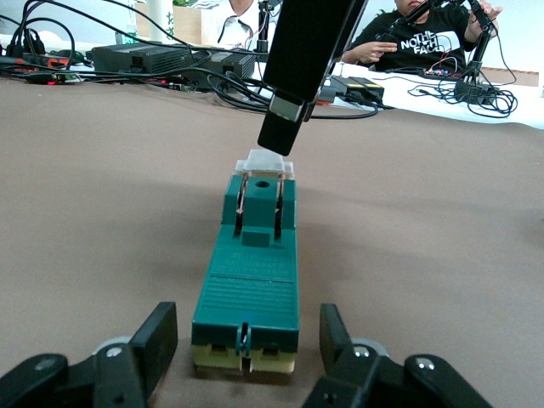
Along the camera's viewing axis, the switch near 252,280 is 14.9 centimeters out.
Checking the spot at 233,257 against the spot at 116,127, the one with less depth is the spot at 233,257.
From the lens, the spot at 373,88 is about 68.7 centimeters away.
